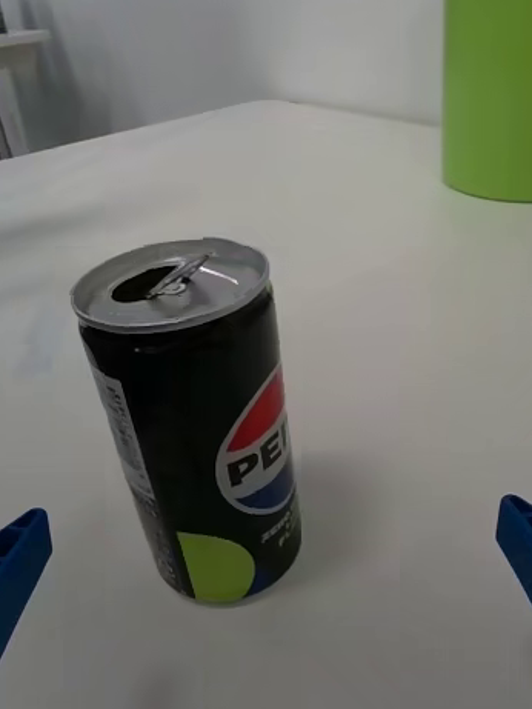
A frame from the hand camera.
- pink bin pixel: not in view
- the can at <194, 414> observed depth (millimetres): 149
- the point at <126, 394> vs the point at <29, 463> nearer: point at <126, 394>
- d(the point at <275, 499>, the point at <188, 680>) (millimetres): 57
